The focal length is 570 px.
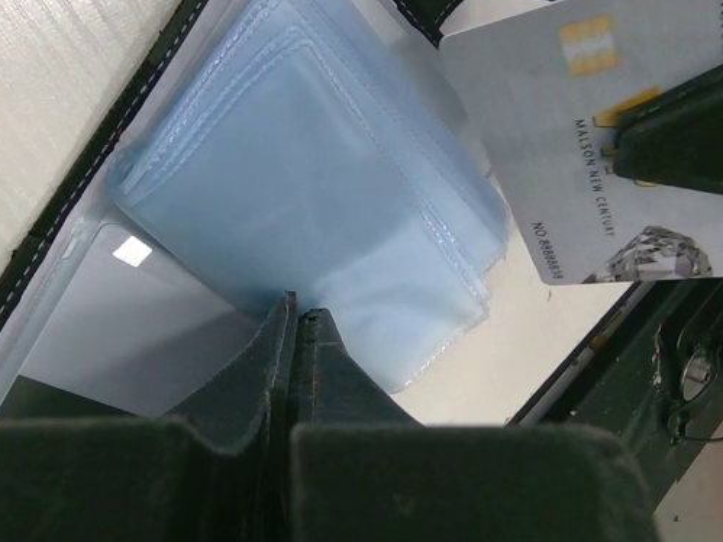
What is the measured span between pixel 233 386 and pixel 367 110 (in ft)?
0.243

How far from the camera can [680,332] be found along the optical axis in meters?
0.296

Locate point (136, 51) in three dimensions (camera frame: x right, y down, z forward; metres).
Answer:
(-0.048, -0.047, 0.118)

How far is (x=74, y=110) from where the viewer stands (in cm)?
11.3

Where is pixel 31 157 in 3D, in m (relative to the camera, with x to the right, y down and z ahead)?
(-0.067, -0.023, 0.110)

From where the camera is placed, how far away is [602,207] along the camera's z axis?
13.5 cm

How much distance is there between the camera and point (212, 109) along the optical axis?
11.6 cm

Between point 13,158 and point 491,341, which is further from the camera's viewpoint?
point 491,341

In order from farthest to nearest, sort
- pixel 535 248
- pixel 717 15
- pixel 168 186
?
pixel 535 248 > pixel 168 186 > pixel 717 15

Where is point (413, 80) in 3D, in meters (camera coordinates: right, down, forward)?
(0.014, -0.053, 0.156)

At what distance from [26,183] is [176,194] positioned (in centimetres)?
3.0

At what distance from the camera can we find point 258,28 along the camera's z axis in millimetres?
116

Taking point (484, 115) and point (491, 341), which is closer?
point (484, 115)

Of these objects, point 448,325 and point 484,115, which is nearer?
point 484,115

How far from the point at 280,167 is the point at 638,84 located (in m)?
0.075

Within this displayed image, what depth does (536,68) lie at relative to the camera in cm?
11.1

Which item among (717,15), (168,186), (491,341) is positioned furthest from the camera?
(491,341)

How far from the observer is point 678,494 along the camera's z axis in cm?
35.5

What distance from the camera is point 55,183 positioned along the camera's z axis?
114 millimetres

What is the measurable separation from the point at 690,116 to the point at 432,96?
0.072 meters

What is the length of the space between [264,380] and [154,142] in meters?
0.055

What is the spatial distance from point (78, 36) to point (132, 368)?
7.2 cm

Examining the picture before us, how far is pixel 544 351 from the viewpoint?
0.782ft
